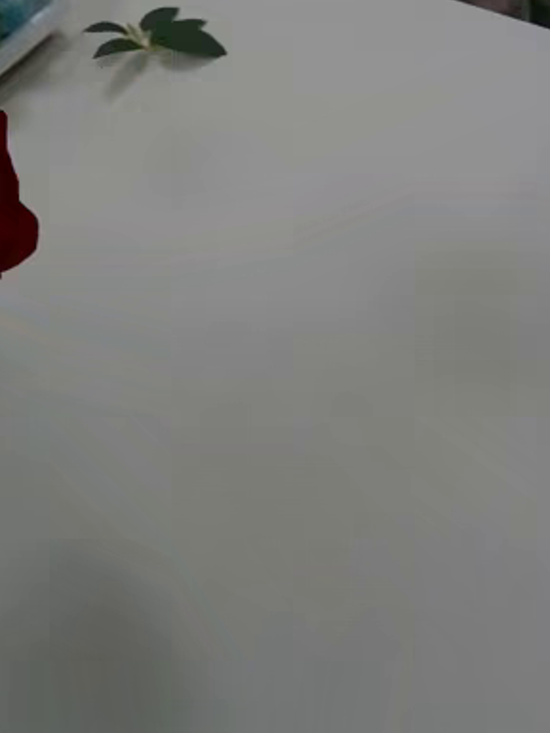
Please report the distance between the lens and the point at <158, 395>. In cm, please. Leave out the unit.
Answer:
49.1
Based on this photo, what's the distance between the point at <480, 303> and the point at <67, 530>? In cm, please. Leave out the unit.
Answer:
28.4
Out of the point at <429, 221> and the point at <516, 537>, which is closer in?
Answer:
point at <516, 537>
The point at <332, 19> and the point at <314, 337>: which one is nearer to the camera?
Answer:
point at <314, 337>
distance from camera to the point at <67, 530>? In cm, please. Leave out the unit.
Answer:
46.4
